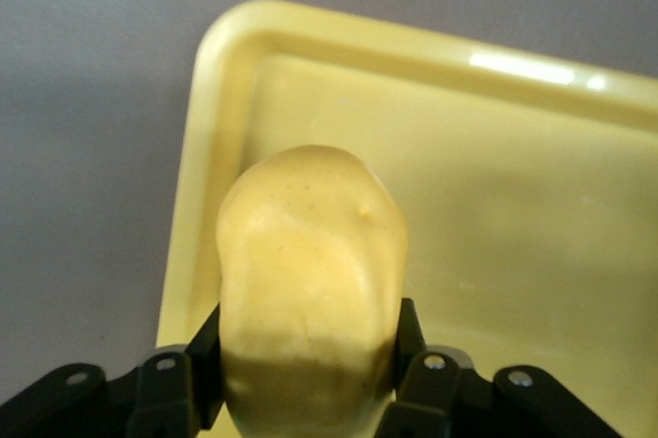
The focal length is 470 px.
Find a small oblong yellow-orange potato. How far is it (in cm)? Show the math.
Pixel: (312, 286)
Edge pixels: (219, 297), (401, 297)
Apparent size = 401 - 219 = 182 px
Physical size ≈ 4.8 cm
Depth = focal length * physical size / apparent size = 470 * 4.8 / 182 = 12.4 cm
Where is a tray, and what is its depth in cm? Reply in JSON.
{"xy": [217, 52], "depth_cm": 23.3}
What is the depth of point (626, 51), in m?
0.244
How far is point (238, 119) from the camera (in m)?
0.254
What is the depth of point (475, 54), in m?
0.226
